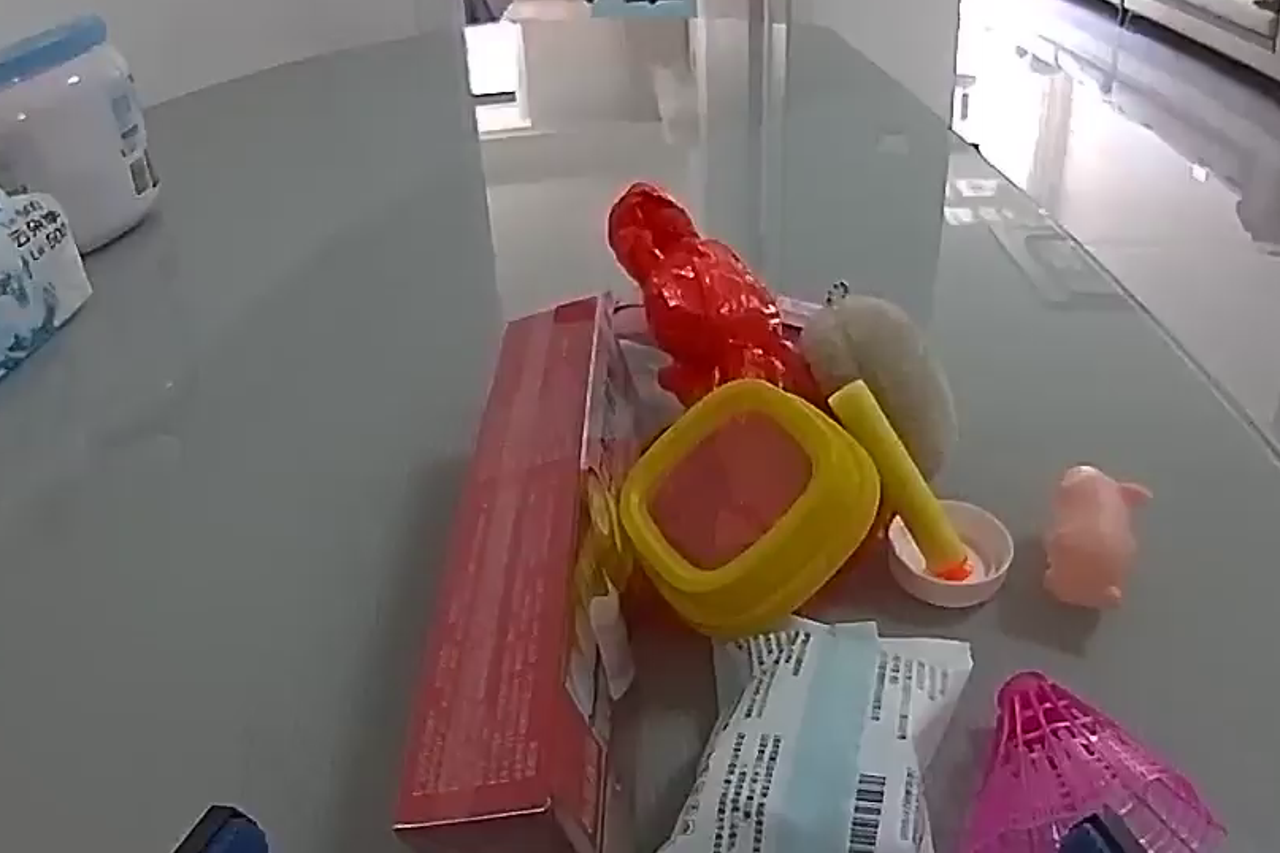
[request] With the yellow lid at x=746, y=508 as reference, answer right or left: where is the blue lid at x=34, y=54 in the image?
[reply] left
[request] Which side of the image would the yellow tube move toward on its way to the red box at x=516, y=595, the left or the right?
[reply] left
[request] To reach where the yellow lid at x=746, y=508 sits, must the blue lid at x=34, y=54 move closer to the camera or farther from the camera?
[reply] closer
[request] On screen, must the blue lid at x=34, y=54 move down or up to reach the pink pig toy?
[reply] down
